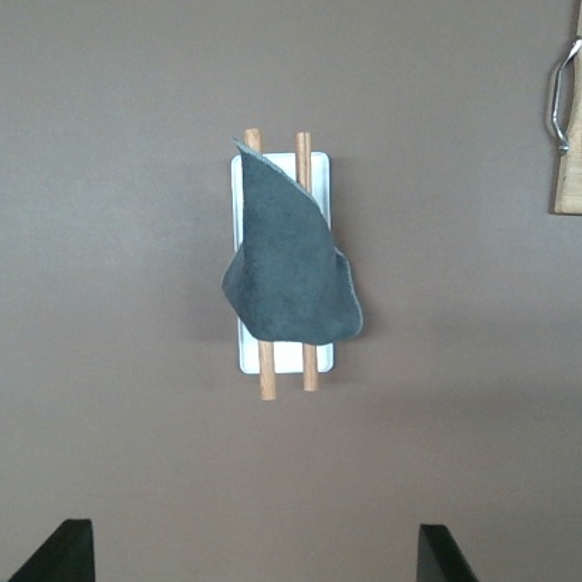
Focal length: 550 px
Based on this camera view, which vertical direction (up or down) moves the gripper toward the cloth at (286, 283)?
up
With a reach of 31 cm from the fingertips, would the gripper be unable to touch the white tray at (290, 361) without moving the arm? (yes/no)
yes
